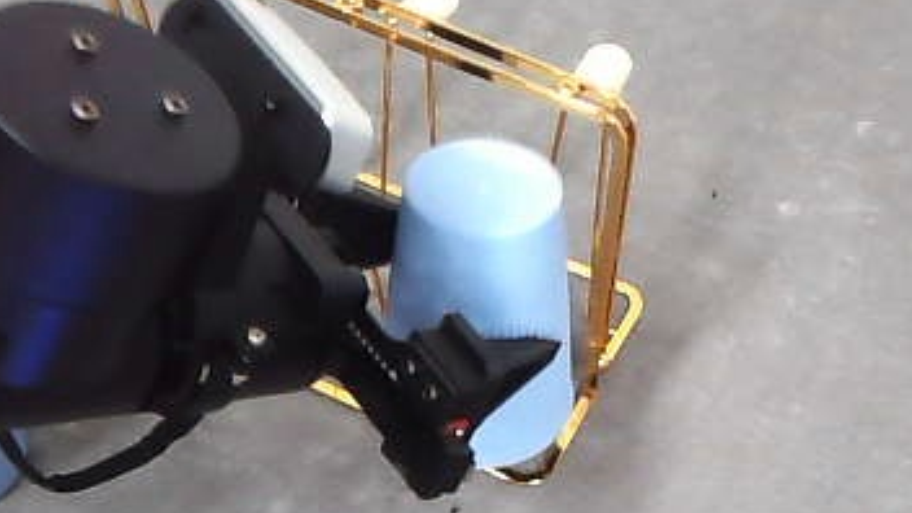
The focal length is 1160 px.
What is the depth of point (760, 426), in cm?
54.3
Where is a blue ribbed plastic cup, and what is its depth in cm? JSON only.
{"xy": [483, 234], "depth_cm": 37.2}
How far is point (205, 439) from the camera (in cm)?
50.9
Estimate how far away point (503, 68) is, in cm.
39.4
